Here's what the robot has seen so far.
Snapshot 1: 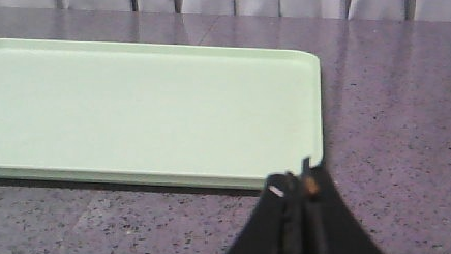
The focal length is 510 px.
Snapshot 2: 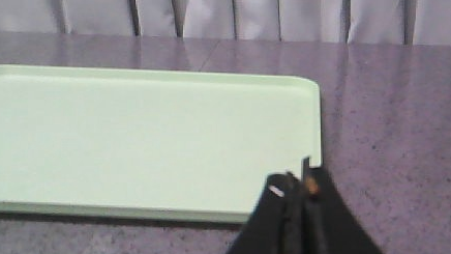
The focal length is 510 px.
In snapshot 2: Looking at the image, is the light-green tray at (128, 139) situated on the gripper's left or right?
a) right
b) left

b

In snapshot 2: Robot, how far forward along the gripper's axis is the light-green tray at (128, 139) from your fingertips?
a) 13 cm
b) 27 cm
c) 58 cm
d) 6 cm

b

